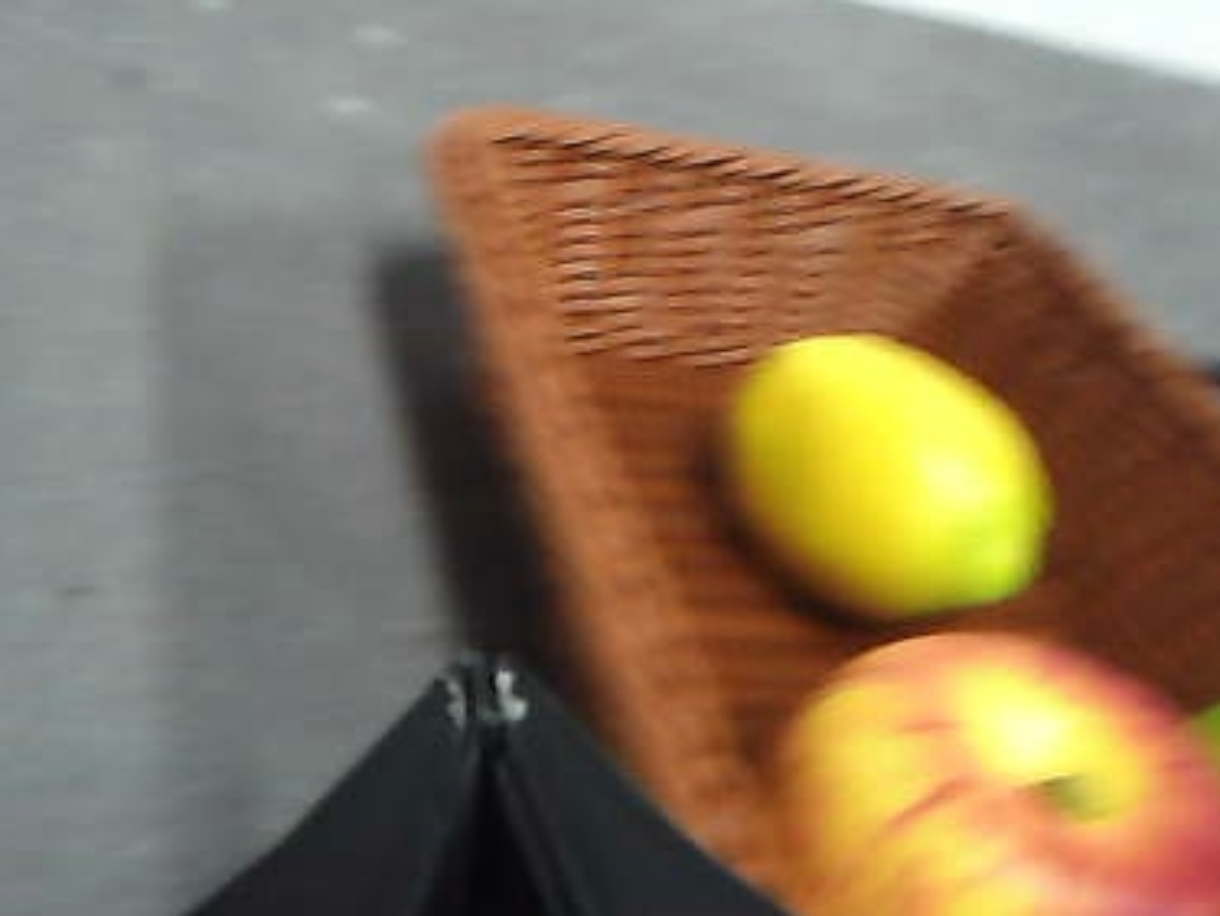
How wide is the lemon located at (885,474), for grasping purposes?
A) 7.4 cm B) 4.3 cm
A) 7.4 cm
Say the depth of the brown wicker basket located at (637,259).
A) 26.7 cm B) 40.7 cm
B) 40.7 cm
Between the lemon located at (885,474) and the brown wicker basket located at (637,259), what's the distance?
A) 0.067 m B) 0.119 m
B) 0.119 m
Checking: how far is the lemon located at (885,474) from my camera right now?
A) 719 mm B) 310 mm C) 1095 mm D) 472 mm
B) 310 mm
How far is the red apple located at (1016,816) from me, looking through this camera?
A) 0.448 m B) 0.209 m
B) 0.209 m
